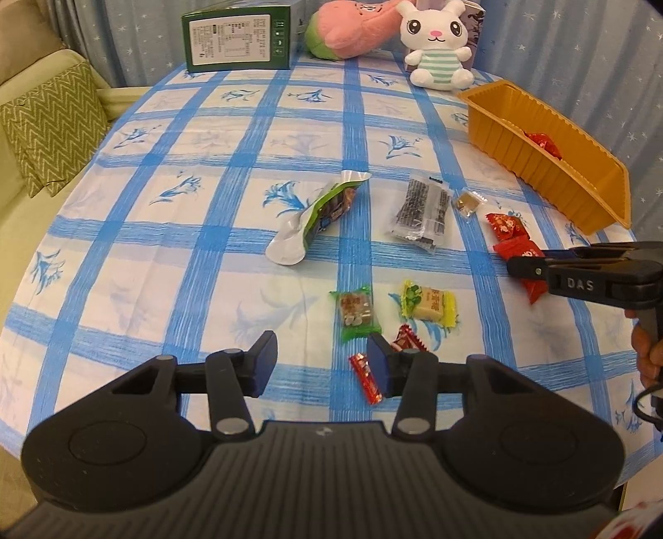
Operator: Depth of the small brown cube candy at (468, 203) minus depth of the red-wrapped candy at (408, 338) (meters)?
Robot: 0.090
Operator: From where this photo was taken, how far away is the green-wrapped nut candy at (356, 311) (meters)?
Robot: 0.207
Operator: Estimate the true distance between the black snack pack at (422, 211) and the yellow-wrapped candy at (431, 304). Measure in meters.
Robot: 0.087
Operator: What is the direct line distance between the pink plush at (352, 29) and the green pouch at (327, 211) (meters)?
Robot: 0.447
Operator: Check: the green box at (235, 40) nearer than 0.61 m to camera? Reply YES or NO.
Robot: YES
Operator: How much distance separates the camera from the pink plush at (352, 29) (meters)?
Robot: 0.456
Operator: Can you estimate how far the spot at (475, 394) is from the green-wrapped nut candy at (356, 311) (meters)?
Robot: 0.140
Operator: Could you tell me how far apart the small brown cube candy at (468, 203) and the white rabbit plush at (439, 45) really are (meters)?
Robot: 0.341
